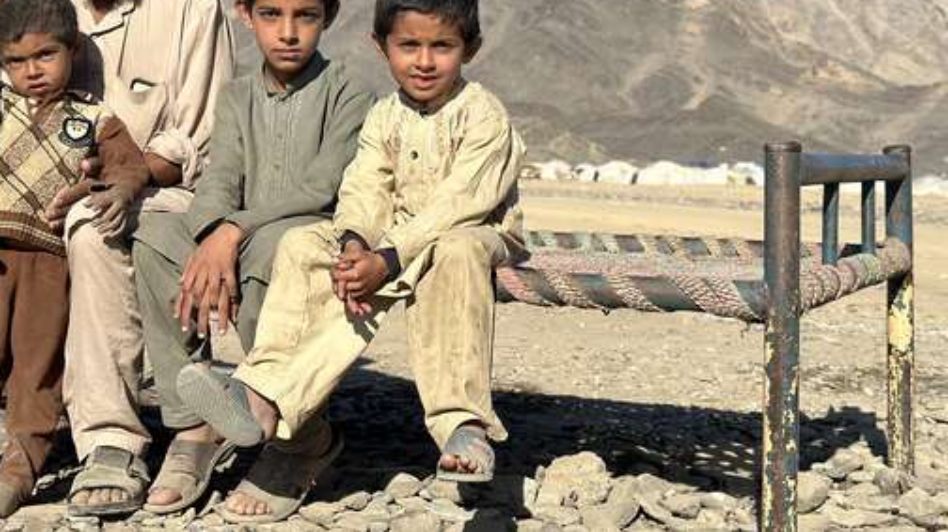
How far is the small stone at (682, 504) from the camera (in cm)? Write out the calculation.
Opposite edges: (662, 502), (702, 506)
Real size: about 11.7 cm
Apparent size = sqrt((702 - 662)^2 + (506 - 502)^2) = 40 px
Focal length: about 1350 px
Distance = focal length * real size / apparent size = 1350 * 11.7 / 40 = 394.9 cm
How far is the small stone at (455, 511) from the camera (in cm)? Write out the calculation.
Opposite edges: (428, 505), (474, 516)
Real size: about 13.3 cm
Apparent size = sqrt((474 - 428)^2 + (516 - 505)^2) = 47 px
Distance = focal length * real size / apparent size = 1350 * 13.3 / 47 = 382.0 cm
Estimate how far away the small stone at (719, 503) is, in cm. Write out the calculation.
Opposite edges: (701, 497), (737, 505)
Real size: about 11.1 cm
Apparent size = sqrt((737 - 701)^2 + (505 - 497)^2) = 37 px
Distance = focal length * real size / apparent size = 1350 * 11.1 / 37 = 405.0 cm
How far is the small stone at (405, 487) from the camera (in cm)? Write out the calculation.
Opposite edges: (384, 487), (422, 486)
Real size: about 11.3 cm
Apparent size = sqrt((422 - 384)^2 + (487 - 486)^2) = 38 px
Distance = focal length * real size / apparent size = 1350 * 11.3 / 38 = 401.4 cm
